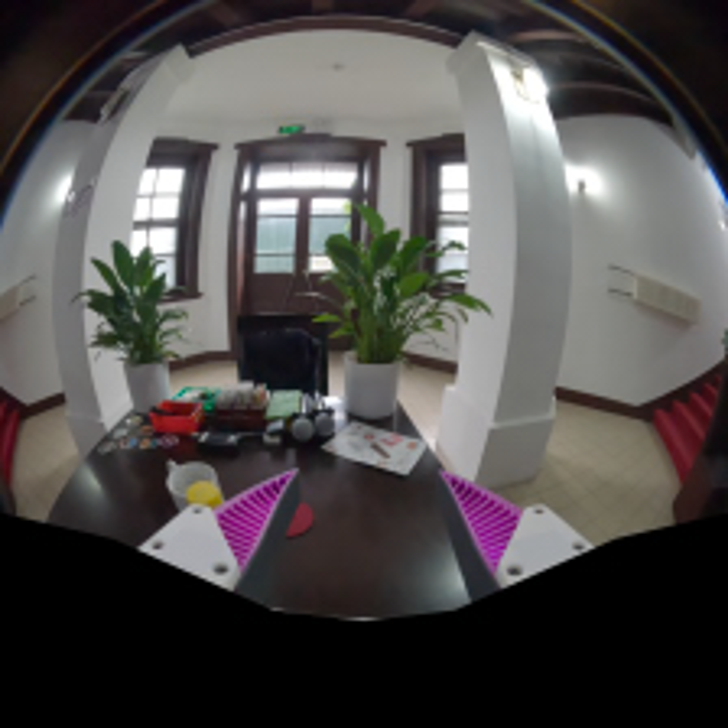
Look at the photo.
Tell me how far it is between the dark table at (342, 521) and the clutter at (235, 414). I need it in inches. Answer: 16.8 inches.
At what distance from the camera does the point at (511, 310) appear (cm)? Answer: 110.3 centimeters.
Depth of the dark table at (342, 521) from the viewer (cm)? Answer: 41.6 centimeters.
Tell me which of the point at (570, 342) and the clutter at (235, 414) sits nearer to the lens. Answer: The clutter at (235, 414).
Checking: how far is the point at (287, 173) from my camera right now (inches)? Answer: 122.1 inches.
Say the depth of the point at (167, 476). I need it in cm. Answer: 45.1 centimeters.
